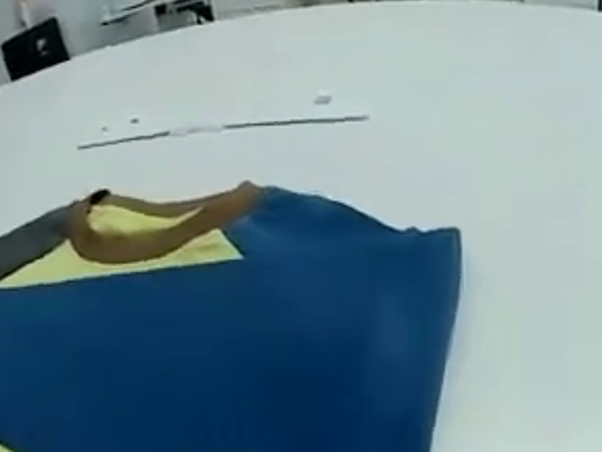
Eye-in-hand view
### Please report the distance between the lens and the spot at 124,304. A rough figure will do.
197 mm.

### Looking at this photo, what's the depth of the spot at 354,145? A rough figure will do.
300 mm.

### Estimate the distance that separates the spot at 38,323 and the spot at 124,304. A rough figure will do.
52 mm.

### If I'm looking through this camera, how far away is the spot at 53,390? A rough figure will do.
159 mm.

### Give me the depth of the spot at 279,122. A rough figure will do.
350 mm.

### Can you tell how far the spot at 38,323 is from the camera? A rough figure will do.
194 mm.

